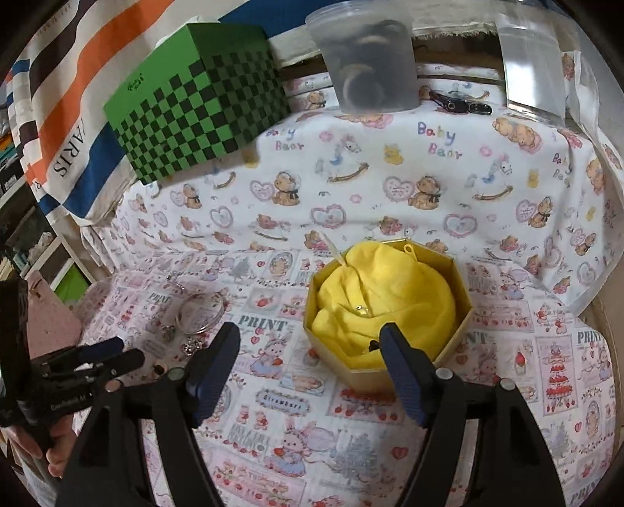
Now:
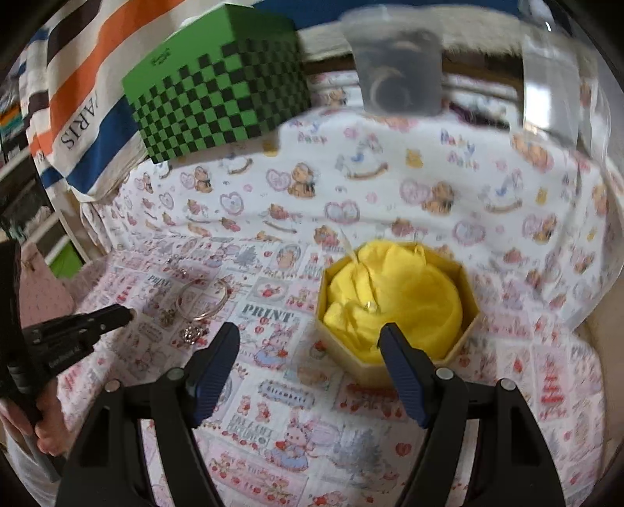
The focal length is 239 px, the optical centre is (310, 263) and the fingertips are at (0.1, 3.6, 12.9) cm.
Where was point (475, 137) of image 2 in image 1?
[454, 125]
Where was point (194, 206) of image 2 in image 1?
[186, 222]
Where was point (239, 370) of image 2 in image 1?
[237, 380]
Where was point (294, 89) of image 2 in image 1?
[270, 97]
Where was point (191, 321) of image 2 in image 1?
[190, 336]
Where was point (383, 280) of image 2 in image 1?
[372, 282]
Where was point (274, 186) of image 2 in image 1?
[259, 196]
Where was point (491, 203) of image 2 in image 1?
[480, 191]
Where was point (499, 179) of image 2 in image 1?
[485, 166]
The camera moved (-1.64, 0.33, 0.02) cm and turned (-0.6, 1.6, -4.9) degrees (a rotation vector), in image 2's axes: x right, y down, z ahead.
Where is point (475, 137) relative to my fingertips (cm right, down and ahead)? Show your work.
In image 1: (454, 125)
Lens distortion: too large to triangulate
Depth by eye ≈ 13.5 cm
Right of the camera ≈ 12.9 cm
Down from the camera ≈ -9.9 cm
Offset = (right, down, depth) − fingertips = (12.9, -9.9, 13.5) − (0.1, 3.6, 12.9) = (12.8, -13.5, 0.6) cm
Between the fingers? no
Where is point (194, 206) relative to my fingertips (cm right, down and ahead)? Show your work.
In image 1: (186, 222)
Lens distortion: large, but it mostly cancels out here
Corrected for the turn = (186, 222) rotated by (0.6, -1.6, 4.9) degrees = (181, 208)
Shift in x = 181 − 194 = -13 px
Pixels from centre = 181 − 310 = -129 px
Depth = (focal length × move right − pixels from centre × move ahead) ÷ shift = (239 × (-1.64) − (-129) × 0.02) ÷ (-13) = (-391.96 − (-2.58)) ÷ (-13) = -389.38 ÷ (-13) = 30.0 cm
Right of the camera ≈ -16.4 cm
Down from the camera ≈ -7.9 cm
Offset = (right, down, depth) − fingertips = (-16.4, -7.9, 30.0) − (0.1, 3.6, 12.9) = (-16.5, -11.5, 17.1) cm
Between the fingers? no
